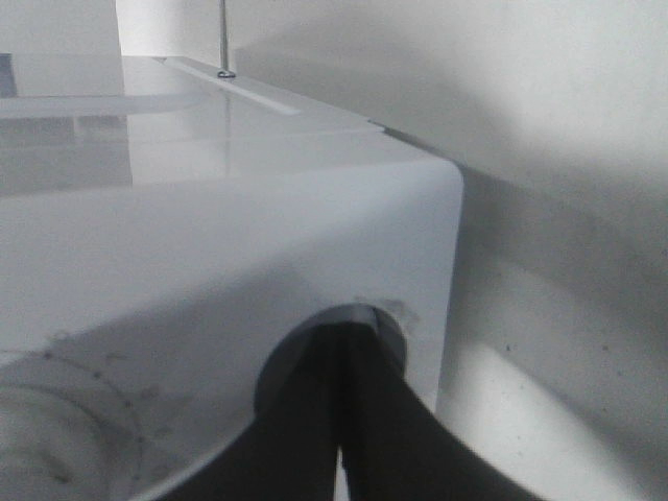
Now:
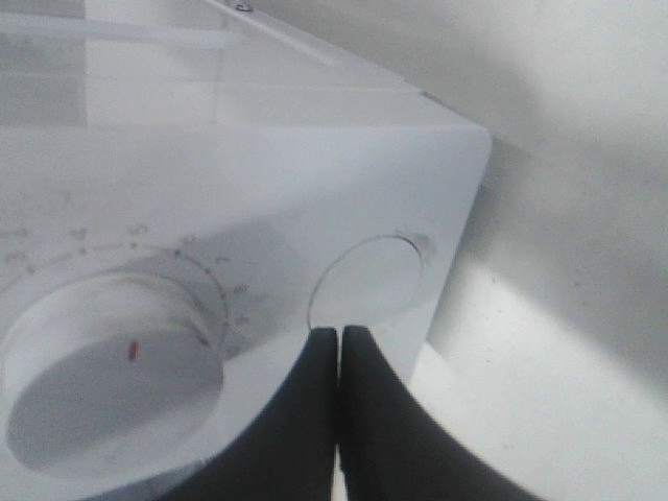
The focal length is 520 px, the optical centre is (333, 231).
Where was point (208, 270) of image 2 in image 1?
[98, 374]
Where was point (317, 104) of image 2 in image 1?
[237, 158]
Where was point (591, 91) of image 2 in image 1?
[577, 102]
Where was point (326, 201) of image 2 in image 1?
[248, 272]
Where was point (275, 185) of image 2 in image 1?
[170, 258]
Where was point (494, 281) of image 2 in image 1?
[507, 349]
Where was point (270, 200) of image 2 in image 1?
[168, 278]
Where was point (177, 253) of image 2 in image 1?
[48, 355]
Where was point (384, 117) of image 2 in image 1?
[317, 163]
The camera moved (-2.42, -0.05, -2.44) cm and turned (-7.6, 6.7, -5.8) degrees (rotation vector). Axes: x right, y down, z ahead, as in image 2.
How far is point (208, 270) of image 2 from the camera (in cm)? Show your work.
Same point in image 1: (98, 374)
Lens distortion: small
Without the rotation = (98, 374) rotated by (7.6, -6.7, 5.8) degrees = (17, 280)
Parallax in x = 17 - 208 = -191 px
Pixels from centre = 17 - 333 = -316 px
Depth = (focal length × move right - pixels from centre × move ahead) / parallax = (520 × (-2.42) - (-316) × (-2.44)) / (-191) = (-1258.4 - 771.04) / (-191) = -2029.44 / (-191) = 10.6 cm
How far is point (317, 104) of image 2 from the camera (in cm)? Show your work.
Same point in image 1: (237, 158)
Lens distortion: small
Without the rotation = (237, 158) rotated by (7.6, -6.7, 5.8) degrees = (181, 70)
Parallax in x = 181 - 317 = -136 px
Pixels from centre = 181 - 333 = -152 px
Depth = (focal length × move right - pixels from centre × move ahead) / parallax = (520 × (-2.42) - (-152) × (-2.44)) / (-136) = (-1258.4 - 370.88) / (-136) = -1629.28 / (-136) = 12.0 cm
